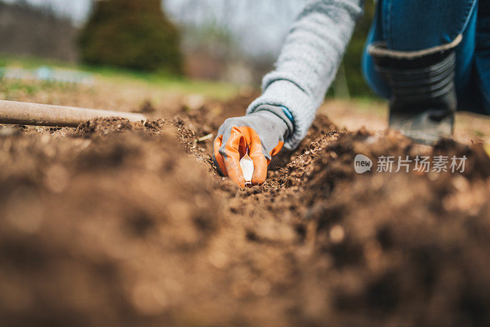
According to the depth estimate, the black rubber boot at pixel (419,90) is 65 centimeters from the camera.
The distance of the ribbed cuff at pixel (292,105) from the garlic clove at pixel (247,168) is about 14 centimeters.
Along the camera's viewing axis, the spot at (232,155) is 41 centimeters out.
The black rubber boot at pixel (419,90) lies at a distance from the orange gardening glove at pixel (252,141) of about 40 centimeters.
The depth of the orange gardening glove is 44 centimeters.
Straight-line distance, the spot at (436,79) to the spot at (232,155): 43 centimeters.
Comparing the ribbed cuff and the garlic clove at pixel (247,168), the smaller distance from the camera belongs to the garlic clove.
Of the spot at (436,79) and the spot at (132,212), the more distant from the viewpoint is the spot at (436,79).
